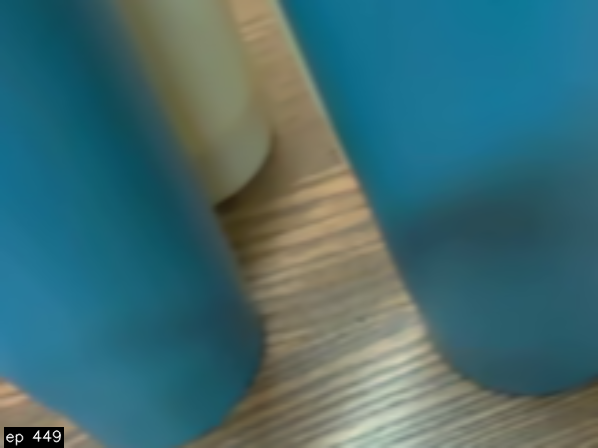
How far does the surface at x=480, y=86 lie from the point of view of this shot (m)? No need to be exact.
0.13
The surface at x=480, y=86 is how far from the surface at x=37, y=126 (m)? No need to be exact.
0.08
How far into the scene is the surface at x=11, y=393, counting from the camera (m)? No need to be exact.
0.28
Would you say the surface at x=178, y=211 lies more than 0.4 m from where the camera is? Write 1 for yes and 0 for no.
0
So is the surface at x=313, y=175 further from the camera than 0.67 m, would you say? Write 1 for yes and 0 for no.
0
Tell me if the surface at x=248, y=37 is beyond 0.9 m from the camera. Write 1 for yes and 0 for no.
0
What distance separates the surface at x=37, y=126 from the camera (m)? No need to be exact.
0.15
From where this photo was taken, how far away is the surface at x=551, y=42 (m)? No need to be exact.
0.12
